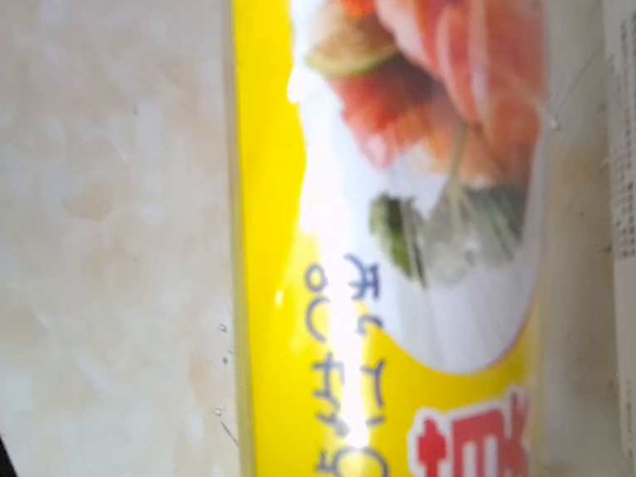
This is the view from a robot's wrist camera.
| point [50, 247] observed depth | 225 mm |
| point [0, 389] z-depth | 228 mm |
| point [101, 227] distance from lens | 217 mm |
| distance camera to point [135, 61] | 218 mm |
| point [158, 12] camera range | 217 mm |
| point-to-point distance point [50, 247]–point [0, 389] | 54 mm |
